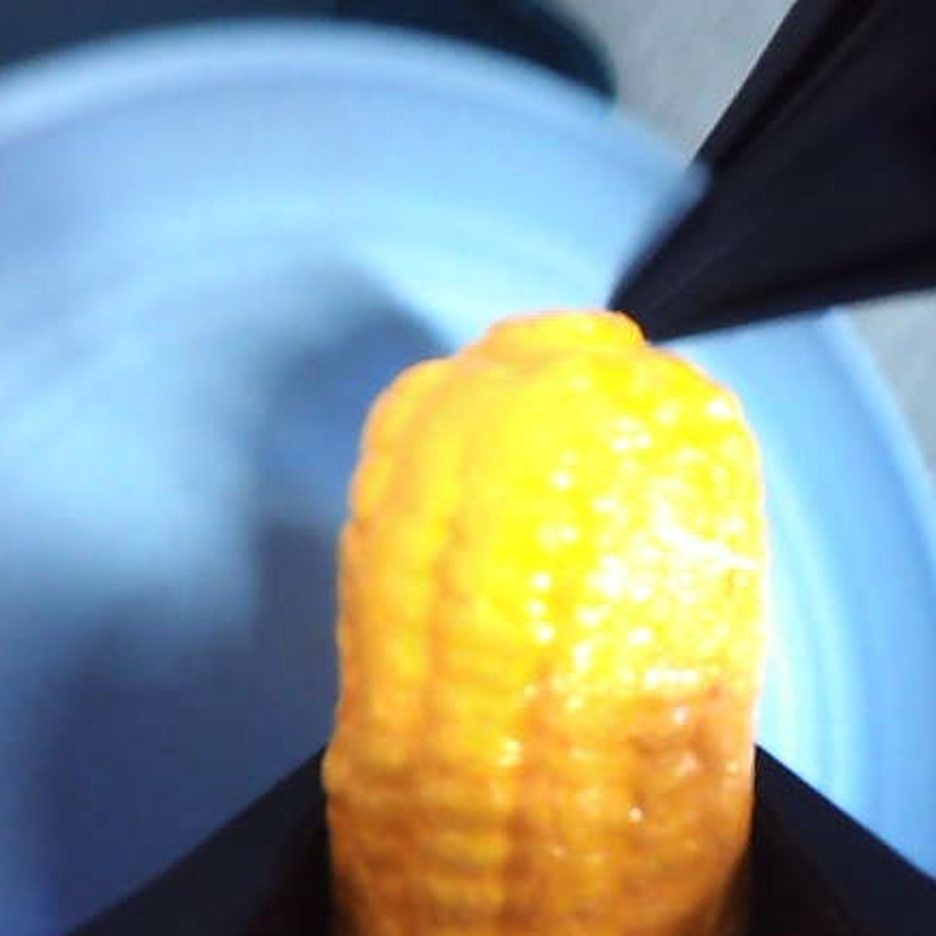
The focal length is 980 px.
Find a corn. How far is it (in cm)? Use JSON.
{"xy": [557, 648], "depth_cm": 8.1}
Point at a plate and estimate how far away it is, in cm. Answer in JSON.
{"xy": [93, 430], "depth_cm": 15.7}
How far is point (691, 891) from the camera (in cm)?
8.6
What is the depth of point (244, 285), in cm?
16.2
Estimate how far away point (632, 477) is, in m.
0.083
